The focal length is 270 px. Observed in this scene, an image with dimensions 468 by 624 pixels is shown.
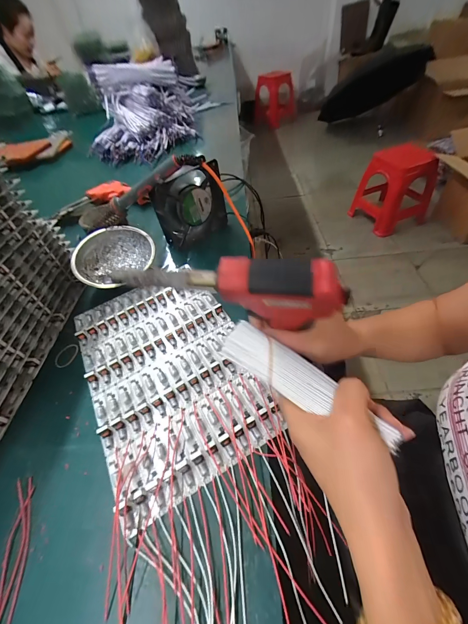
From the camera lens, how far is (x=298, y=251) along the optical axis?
1.49m

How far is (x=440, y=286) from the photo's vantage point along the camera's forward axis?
1247 mm

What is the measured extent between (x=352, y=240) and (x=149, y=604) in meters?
1.59

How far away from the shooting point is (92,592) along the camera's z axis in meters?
0.21

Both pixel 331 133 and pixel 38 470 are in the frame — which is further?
pixel 331 133

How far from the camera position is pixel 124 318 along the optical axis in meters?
0.38

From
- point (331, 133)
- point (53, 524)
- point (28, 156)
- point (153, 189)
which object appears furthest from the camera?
point (331, 133)

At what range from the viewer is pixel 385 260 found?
1.37 metres

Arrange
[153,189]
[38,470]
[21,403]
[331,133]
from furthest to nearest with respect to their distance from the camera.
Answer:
[331,133]
[153,189]
[21,403]
[38,470]

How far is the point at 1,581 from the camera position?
21.7cm

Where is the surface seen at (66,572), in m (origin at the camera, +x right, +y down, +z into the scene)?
(-0.136, 0.212, 0.217)

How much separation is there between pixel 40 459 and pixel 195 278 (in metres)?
0.26

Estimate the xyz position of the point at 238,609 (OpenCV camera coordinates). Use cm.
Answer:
(0.3, 22.1, 19.8)

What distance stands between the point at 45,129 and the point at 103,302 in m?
1.74

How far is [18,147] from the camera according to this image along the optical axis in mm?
897

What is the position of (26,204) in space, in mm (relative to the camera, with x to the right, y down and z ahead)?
(-297, -154, 382)

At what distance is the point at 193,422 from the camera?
0.926ft

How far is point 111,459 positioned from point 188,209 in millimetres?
375

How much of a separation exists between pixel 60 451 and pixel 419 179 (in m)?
1.66

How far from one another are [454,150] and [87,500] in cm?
200.7

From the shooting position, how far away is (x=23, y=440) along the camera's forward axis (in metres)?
0.29

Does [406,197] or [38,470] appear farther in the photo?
[406,197]
